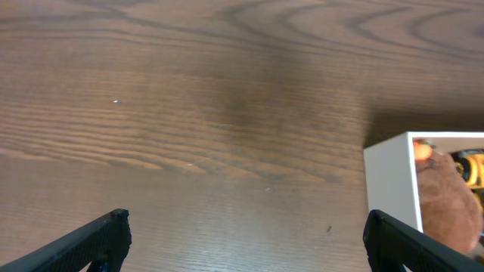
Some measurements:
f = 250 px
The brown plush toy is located 236 mm from the end effector's fingertips.
